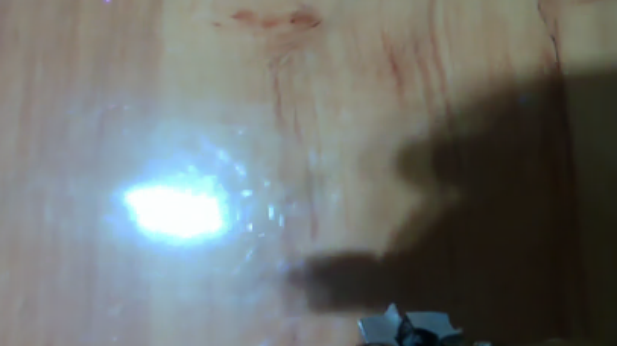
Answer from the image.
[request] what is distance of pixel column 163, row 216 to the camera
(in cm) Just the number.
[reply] 39.3
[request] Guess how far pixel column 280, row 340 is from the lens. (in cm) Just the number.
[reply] 39.4
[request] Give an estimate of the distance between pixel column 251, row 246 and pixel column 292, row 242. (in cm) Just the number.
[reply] 2.4
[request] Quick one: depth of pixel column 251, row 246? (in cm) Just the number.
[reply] 39.5
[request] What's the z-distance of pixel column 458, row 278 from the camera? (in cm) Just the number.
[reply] 40.1
